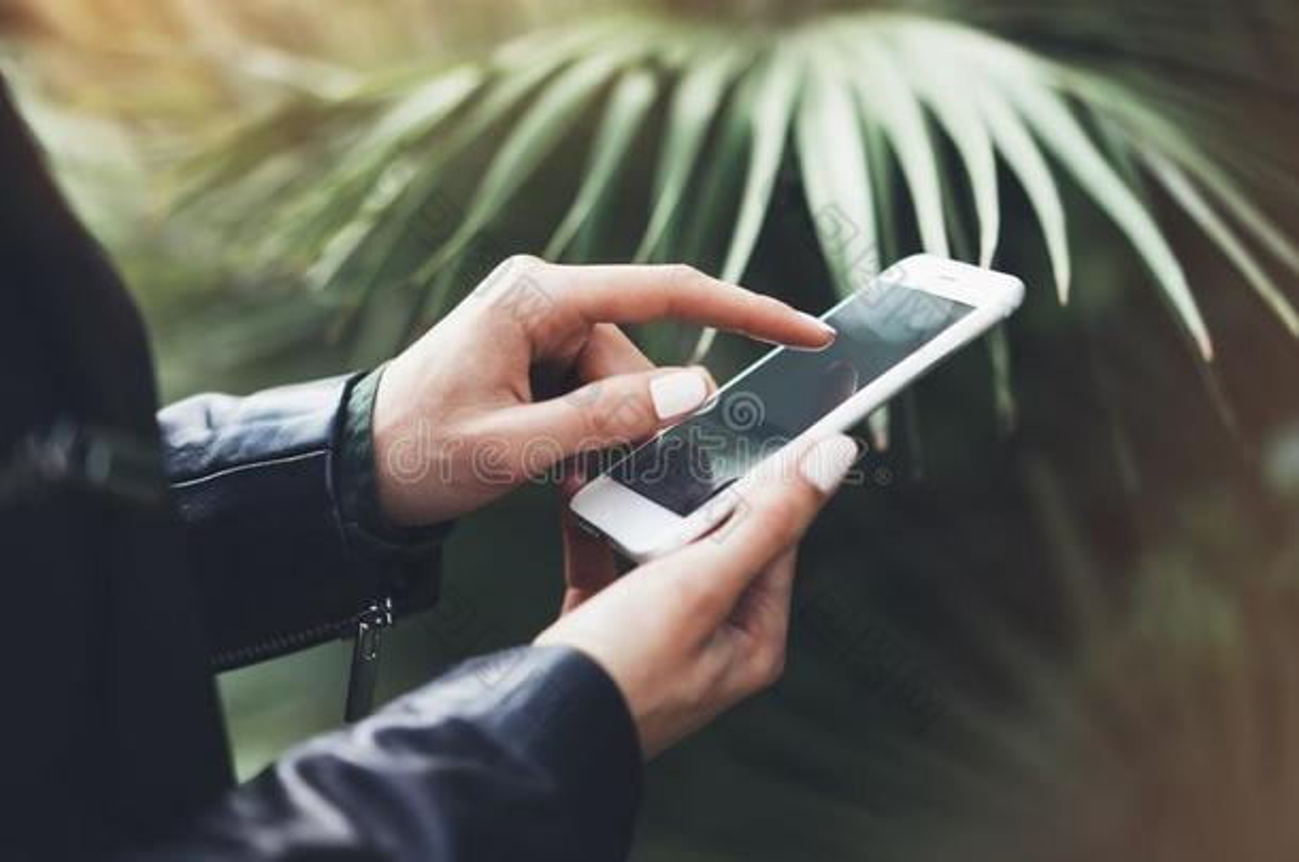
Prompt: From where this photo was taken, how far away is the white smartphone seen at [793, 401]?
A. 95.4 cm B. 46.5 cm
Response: B.

